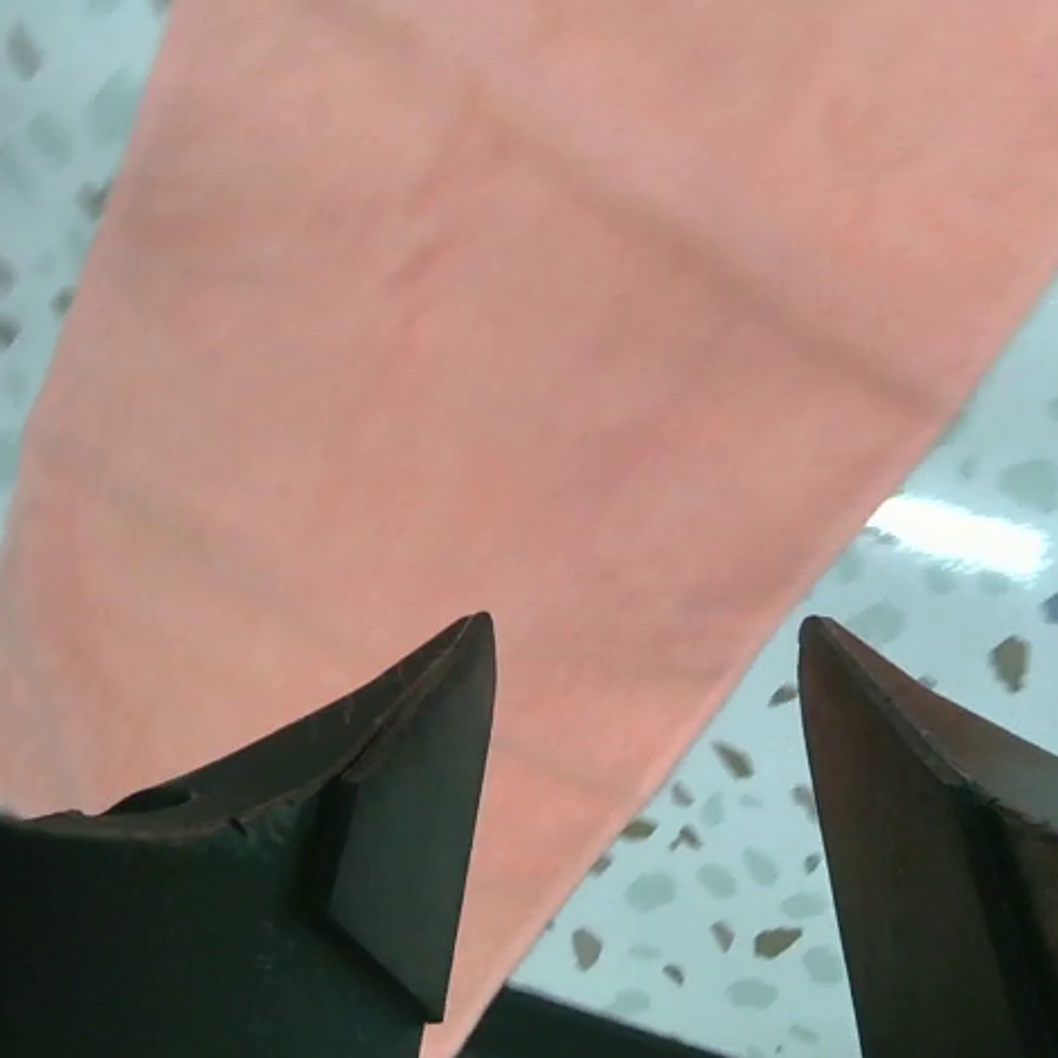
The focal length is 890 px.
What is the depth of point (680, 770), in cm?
31.1
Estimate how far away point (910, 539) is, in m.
0.27
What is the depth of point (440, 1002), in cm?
11.4
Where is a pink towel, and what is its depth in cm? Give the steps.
Position in the image: (548, 302)
Edges: (157, 67), (841, 542)
Size in pixels = √((841 − 157)² + (542 − 67)²) = 833 px
Physical size ≈ 25.0 cm
Depth = focal length × physical size / size in pixels = 890 × 25.0 / 833 = 26.7 cm
